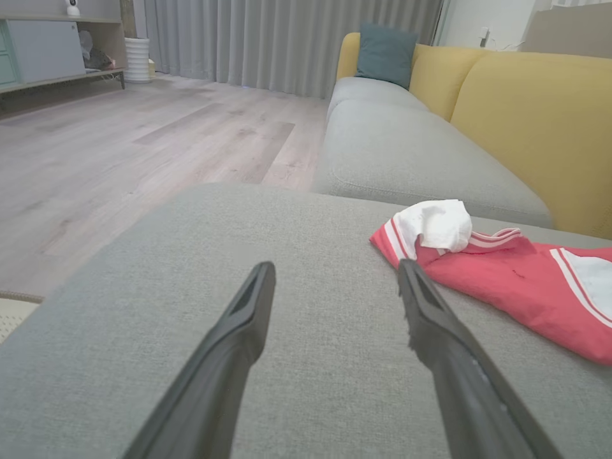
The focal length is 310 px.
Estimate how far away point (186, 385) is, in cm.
6.2
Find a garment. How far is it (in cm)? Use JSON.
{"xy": [580, 294], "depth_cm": 31.4}
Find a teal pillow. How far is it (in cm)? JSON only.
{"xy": [387, 43], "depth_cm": 242.4}
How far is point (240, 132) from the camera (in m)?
1.968
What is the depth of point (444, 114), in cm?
165.7
